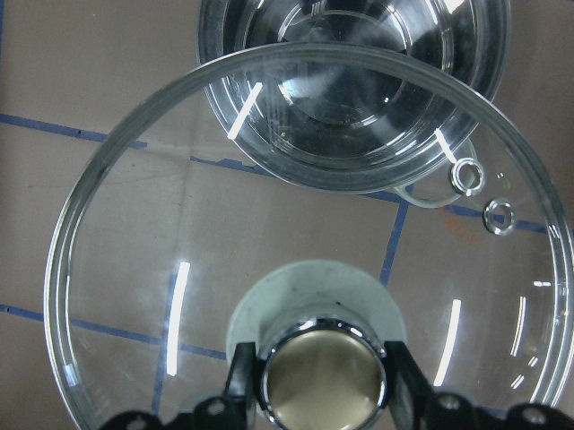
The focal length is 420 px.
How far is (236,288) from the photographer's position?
0.501 m

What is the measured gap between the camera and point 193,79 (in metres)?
0.184

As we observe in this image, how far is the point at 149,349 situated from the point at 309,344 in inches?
16.52

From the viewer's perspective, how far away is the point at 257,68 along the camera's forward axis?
0.187 metres

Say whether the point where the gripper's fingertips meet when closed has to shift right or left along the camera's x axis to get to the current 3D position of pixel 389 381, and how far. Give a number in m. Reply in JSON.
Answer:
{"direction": "right", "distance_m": 0.023}

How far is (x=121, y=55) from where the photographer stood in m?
0.459

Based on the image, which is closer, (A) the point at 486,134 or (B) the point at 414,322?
(A) the point at 486,134

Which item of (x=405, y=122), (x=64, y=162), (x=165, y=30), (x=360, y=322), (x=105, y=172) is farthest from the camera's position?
(x=64, y=162)

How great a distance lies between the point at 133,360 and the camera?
1.633 ft

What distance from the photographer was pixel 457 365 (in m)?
0.494

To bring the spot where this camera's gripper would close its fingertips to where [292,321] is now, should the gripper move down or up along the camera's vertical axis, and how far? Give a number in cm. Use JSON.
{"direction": "up", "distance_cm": 2.1}

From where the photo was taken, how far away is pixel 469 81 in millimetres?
340

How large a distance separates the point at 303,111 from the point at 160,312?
28.3 cm

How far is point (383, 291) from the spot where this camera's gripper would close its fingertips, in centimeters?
3.8

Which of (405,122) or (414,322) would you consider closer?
(405,122)

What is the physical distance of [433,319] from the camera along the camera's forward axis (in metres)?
0.493

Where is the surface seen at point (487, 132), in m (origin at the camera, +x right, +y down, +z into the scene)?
(0.092, -0.039, 0.193)

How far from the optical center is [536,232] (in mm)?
452

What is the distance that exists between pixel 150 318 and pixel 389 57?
41.7 cm

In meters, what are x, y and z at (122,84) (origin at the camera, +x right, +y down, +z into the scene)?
(-0.185, -0.146, 0.465)

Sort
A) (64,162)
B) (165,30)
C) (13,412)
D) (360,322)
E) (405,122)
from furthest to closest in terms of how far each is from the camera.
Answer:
(13,412), (64,162), (165,30), (405,122), (360,322)

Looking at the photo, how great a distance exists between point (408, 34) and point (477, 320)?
1.072ft

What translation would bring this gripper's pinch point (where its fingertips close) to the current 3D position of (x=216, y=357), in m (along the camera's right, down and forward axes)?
(-0.101, 0.119, 0.356)

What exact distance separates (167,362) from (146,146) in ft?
0.850

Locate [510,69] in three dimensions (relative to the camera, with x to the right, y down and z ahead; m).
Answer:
(0.232, -0.153, 0.436)

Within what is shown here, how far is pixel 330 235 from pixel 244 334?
329mm
